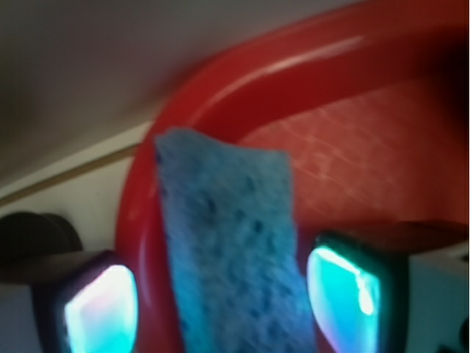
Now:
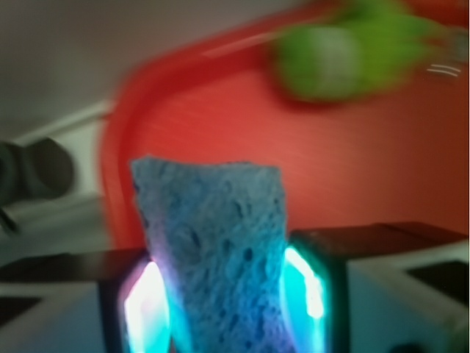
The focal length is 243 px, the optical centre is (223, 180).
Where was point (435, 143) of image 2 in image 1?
out of view
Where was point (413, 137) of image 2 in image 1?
out of view
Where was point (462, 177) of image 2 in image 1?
out of view
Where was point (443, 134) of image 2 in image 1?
out of view
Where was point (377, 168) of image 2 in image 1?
out of view
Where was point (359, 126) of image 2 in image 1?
out of view
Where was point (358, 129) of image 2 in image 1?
out of view
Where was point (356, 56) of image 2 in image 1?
out of view
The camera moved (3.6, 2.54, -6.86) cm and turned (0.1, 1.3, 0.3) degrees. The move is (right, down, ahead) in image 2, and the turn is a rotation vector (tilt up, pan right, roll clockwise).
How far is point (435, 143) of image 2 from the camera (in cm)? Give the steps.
In image 1: out of view, so can't triangulate
Depth by eye: about 12.1 cm
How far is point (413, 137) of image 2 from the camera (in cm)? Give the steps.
In image 1: out of view, so can't triangulate
Depth by eye: about 12.2 cm
